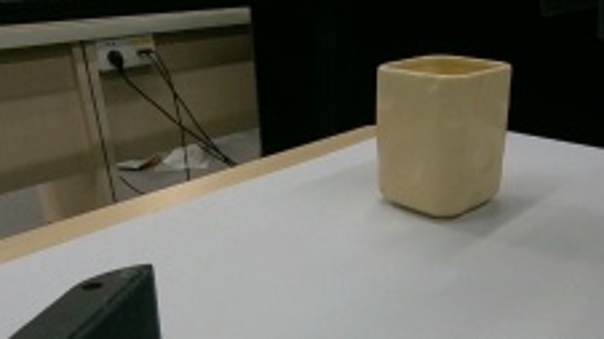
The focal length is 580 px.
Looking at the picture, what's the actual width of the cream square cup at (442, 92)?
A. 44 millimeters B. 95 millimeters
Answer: B.
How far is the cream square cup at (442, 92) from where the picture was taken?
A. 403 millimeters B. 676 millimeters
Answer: A.
